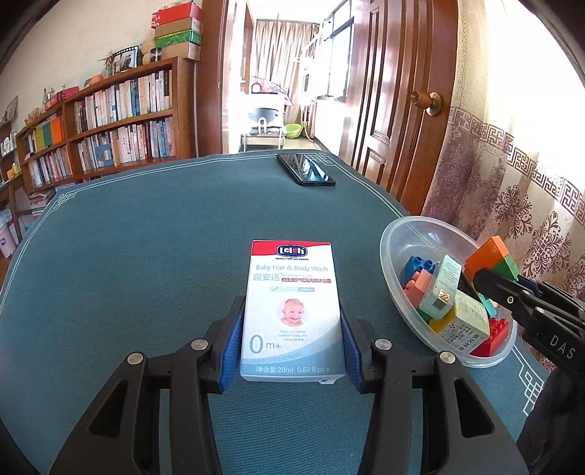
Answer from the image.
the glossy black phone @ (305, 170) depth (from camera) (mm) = 440
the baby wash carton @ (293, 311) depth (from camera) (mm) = 101
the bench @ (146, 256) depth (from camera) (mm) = 235
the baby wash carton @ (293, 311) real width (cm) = 4
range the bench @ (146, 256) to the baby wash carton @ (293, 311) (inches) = 9
